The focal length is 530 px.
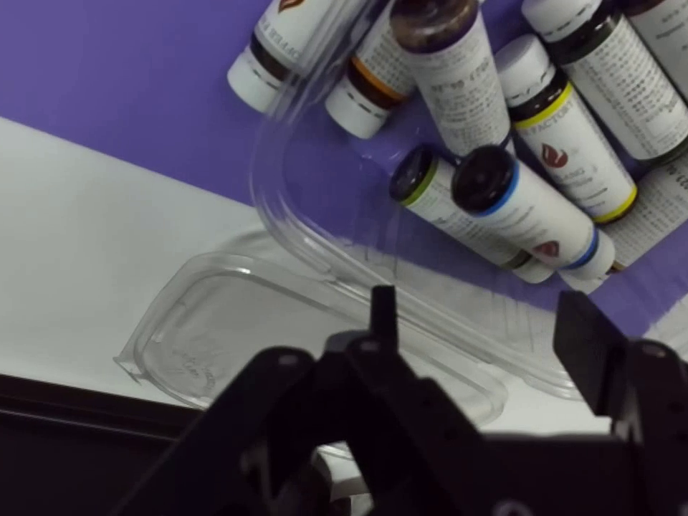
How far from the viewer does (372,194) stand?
225 mm

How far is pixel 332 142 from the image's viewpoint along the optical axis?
0.694ft

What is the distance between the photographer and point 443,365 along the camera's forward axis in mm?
280

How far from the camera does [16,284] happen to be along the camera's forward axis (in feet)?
0.884

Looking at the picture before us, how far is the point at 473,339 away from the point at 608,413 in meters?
0.137

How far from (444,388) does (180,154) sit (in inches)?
7.22

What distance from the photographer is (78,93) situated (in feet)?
0.681

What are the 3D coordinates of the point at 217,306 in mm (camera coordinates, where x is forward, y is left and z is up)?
(270, 63, -24)

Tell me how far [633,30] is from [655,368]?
0.113 m

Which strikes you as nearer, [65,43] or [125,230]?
[65,43]

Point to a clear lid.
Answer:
(209, 337)

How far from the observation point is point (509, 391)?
30.4cm

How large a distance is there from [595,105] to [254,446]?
157 mm

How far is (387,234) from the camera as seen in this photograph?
23.8 centimetres

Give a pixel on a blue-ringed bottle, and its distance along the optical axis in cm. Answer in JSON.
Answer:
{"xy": [532, 215], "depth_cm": 17.3}

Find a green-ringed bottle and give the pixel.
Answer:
[452,211]

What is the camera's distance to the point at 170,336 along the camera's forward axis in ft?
0.936

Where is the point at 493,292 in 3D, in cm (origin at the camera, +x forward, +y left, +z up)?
(25.6, -7.4, -1.7)

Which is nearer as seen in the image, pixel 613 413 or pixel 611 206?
pixel 613 413

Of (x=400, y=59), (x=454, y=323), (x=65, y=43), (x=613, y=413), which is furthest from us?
(x=454, y=323)
